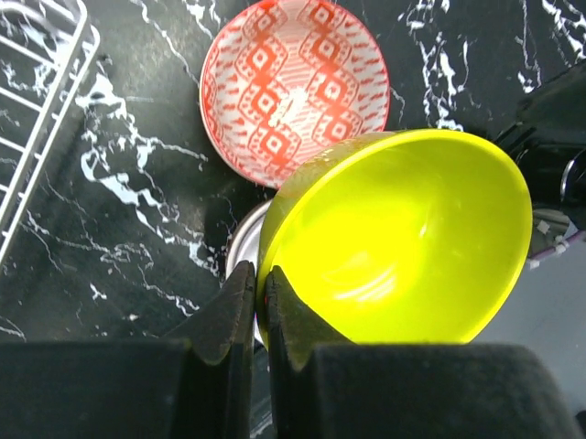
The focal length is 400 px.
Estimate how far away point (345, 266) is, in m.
0.190
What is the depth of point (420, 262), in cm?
18.9
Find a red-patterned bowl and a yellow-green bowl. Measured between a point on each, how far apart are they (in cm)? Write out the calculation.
Red-patterned bowl: at (294, 87), depth ≈ 28.7 cm
Yellow-green bowl: at (398, 238), depth ≈ 18.9 cm
Offset across the image ≈ 11.4 cm
Depth offset = 28.7 - 18.9 = 9.8 cm
Total distance = √(offset across the image² + depth offset²) = √(11.4² + 9.8²) = 15.0 cm
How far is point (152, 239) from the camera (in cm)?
31.1
